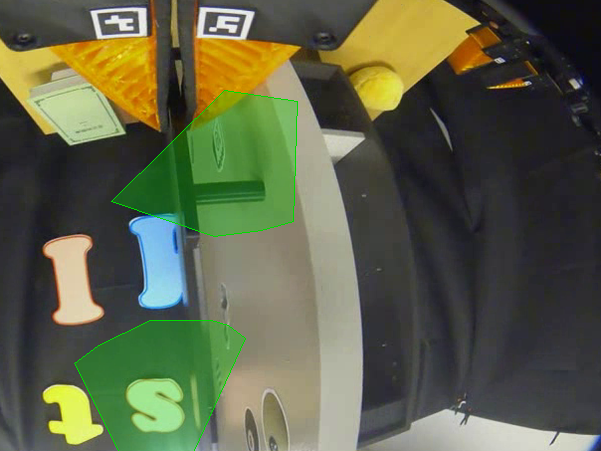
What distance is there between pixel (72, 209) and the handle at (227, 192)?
~96.9 centimetres
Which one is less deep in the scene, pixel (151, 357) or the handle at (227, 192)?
The handle at (227, 192)
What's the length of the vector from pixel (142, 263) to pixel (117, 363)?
~37.8 centimetres
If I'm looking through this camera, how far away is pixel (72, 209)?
~81.3 centimetres
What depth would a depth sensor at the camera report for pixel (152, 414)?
~76.3 centimetres
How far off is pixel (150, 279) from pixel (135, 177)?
~37.1 centimetres
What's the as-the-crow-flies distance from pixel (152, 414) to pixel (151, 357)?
~23.3 centimetres
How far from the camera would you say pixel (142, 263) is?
~84.7 centimetres
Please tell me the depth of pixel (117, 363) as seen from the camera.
~77.0 centimetres
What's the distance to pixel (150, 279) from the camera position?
~84.3 centimetres
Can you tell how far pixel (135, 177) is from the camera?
~89.4 centimetres
